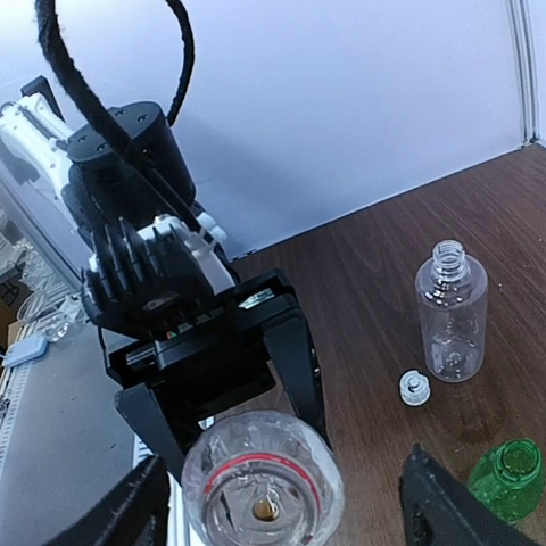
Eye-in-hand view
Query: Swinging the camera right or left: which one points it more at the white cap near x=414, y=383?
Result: right
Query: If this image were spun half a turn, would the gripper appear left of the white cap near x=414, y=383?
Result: no
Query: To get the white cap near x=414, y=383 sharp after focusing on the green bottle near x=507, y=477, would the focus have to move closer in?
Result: no
